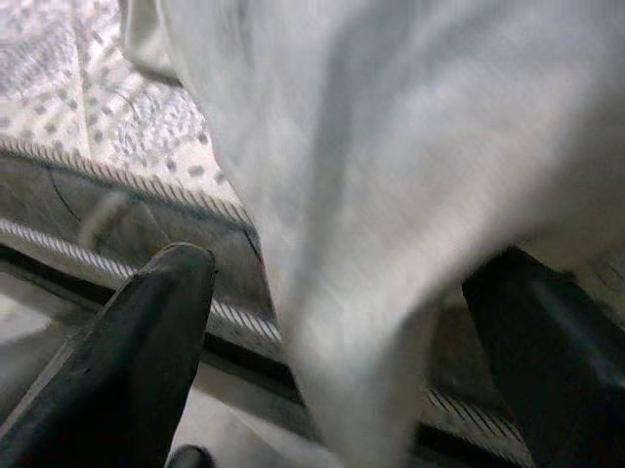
[request] what depth is the surface at column 368, row 305 at
(in centimetres)
[reply] Around 8 cm
[request] Quick one: depth of the pillow fabric @ column 371, row 195? (in centimetres)
[reply] Around 7 cm
[request] How far apart are the surface at column 171, row 400 and the pillow fabric @ column 371, row 195 in real space, point to point? (in centimetres)
[reply] Around 5 cm
[request] Please report the distance between the lens and the surface at column 361, row 48. (in centimetres)
[reply] Around 7 cm
[request] What's the camera depth reading for the surface at column 360, row 170? (in centimetres)
[reply] Around 8 cm
